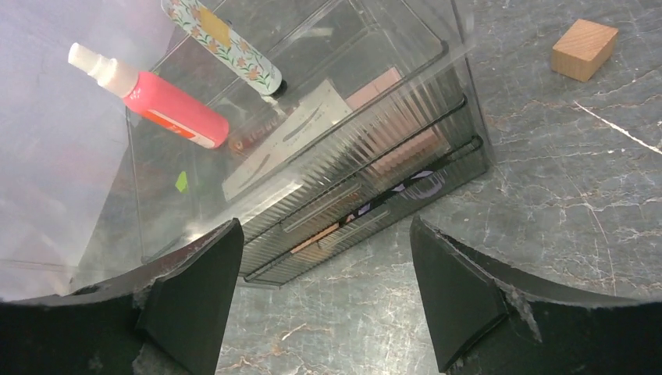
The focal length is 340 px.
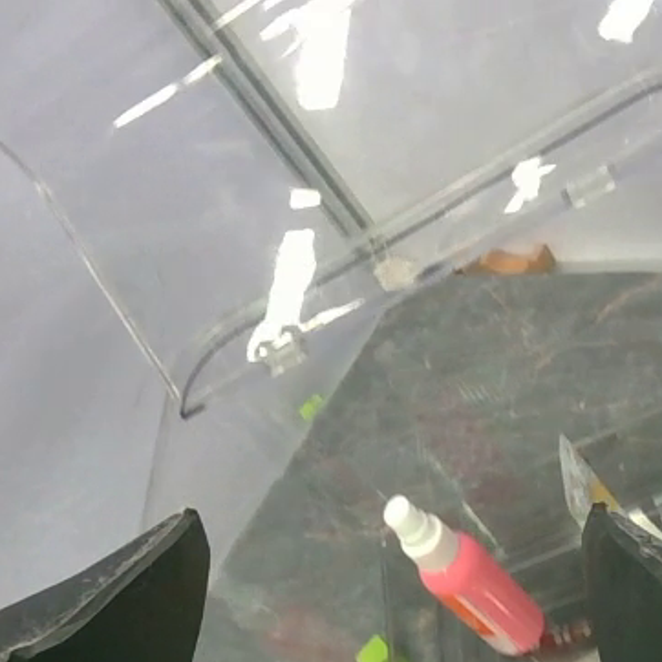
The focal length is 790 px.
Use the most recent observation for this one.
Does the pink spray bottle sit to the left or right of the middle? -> right
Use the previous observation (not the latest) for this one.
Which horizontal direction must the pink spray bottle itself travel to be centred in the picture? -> right
